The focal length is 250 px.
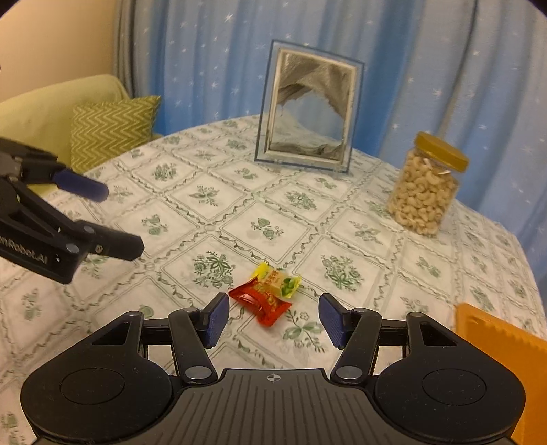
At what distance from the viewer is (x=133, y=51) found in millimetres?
924

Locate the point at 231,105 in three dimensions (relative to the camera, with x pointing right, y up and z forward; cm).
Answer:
(-15.0, 41.7, 84.7)

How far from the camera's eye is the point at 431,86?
455mm

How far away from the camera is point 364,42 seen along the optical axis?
0.53m

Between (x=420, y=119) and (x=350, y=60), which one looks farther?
(x=420, y=119)

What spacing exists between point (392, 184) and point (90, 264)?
0.53 metres

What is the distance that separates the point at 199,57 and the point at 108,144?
1.585ft

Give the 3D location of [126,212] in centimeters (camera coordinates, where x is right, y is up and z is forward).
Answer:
(-18.5, 1.5, 28.8)

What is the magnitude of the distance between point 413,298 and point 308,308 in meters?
0.12

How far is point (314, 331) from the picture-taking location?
0.668ft

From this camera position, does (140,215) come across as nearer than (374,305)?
No

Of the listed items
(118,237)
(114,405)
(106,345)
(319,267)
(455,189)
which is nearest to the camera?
(114,405)

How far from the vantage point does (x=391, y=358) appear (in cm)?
18.1

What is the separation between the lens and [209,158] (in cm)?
43.3

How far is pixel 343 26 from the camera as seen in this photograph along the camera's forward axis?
20.81 inches

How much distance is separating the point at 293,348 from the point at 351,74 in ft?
1.43

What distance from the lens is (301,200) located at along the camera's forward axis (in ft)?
1.20

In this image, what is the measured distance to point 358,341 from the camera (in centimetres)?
7.0

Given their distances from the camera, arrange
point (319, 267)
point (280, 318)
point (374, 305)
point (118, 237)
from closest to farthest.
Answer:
point (118, 237)
point (280, 318)
point (374, 305)
point (319, 267)

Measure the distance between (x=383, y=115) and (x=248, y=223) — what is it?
53.6 cm

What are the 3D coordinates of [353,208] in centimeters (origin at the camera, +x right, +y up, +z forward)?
(11.9, 2.1, 37.1)

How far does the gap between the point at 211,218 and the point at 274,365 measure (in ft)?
0.62

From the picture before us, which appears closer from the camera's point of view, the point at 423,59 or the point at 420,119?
the point at 423,59
